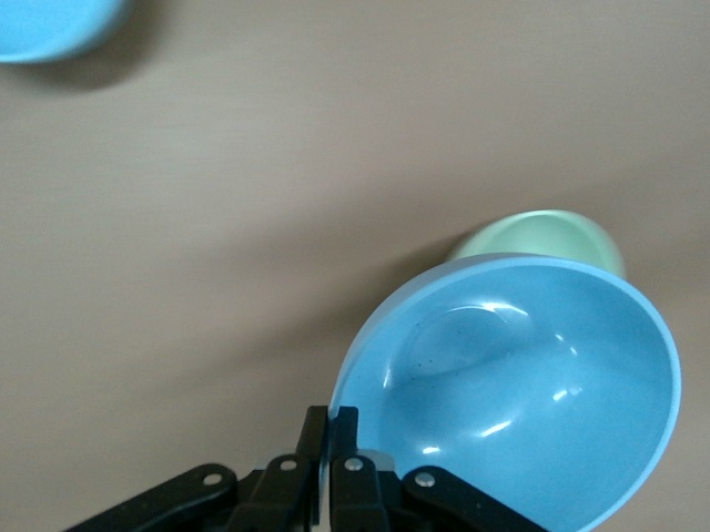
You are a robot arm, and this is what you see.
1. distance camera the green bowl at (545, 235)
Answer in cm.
33.5 centimeters from the camera.
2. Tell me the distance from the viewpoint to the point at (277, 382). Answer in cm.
Estimated at 33.6 centimeters.
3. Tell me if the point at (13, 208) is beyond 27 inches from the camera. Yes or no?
No.
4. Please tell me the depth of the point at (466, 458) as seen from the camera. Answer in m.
0.197 meters from the camera.
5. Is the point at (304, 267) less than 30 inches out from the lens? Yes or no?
Yes.
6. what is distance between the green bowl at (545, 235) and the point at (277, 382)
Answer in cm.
That's roughly 23.9 centimeters.
